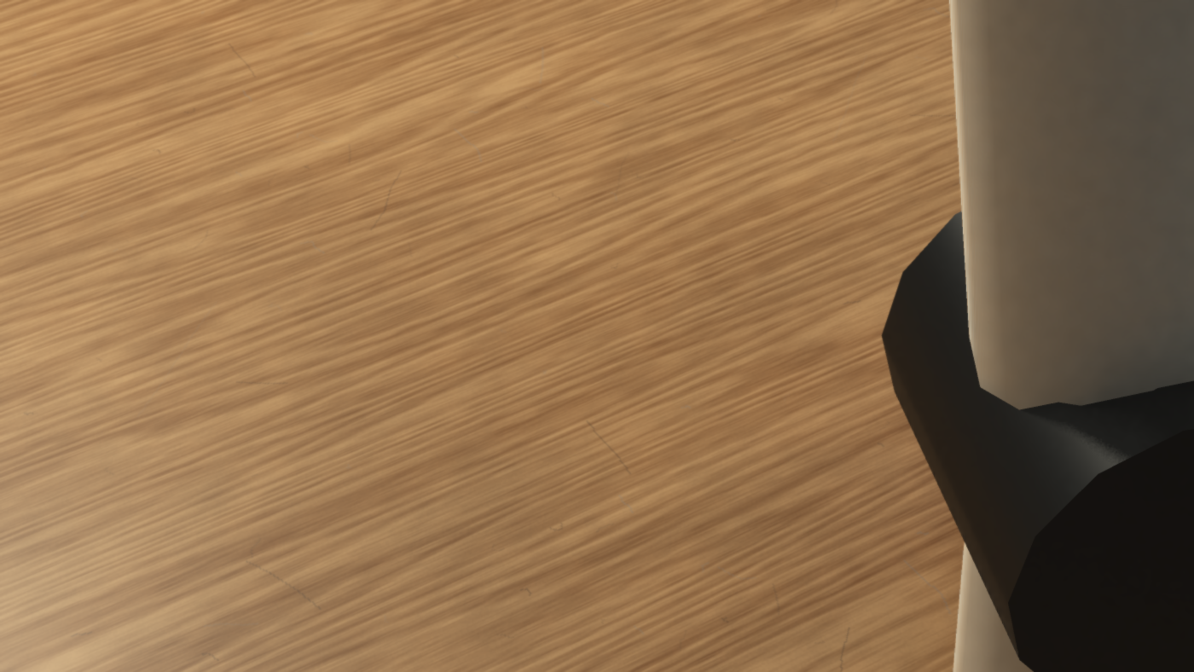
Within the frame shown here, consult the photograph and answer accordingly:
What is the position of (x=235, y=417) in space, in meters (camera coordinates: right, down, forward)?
(-0.115, 0.026, 0.724)

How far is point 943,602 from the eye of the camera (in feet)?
2.129

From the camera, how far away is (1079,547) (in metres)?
0.397

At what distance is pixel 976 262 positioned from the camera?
39.9 centimetres

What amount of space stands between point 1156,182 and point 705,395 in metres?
0.366

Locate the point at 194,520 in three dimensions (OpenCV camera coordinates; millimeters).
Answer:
(-121, 56, 687)

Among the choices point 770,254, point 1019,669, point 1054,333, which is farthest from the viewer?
point 770,254

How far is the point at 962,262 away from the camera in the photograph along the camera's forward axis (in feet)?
1.436

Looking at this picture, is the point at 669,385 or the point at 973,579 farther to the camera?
the point at 669,385

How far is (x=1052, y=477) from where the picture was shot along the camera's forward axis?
1.295 feet

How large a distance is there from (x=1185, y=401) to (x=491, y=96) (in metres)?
0.504

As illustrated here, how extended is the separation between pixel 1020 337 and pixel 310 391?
14.75 inches

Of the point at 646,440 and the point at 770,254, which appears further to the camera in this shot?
the point at 770,254

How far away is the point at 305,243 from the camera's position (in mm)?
795

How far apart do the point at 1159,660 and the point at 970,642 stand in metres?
0.051

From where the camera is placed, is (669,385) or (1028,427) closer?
(1028,427)

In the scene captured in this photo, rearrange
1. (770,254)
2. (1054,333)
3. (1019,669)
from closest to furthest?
(1054,333) → (1019,669) → (770,254)

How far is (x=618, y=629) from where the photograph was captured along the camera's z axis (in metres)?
0.646

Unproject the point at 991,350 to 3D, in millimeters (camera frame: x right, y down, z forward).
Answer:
(71, 3, 409)

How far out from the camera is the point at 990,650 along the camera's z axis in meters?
0.455

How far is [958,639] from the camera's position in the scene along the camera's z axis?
0.477 metres

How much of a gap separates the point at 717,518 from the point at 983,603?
0.761ft

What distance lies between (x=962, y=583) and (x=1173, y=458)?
8.9cm
